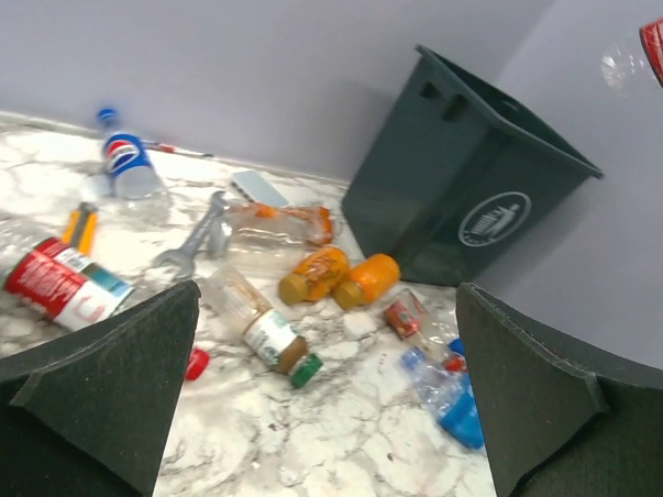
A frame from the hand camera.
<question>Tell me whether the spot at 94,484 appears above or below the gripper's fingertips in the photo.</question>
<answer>Below.</answer>
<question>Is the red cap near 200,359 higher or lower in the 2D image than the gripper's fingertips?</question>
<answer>Lower.</answer>
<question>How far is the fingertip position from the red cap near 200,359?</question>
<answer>Roughly 340mm.</answer>
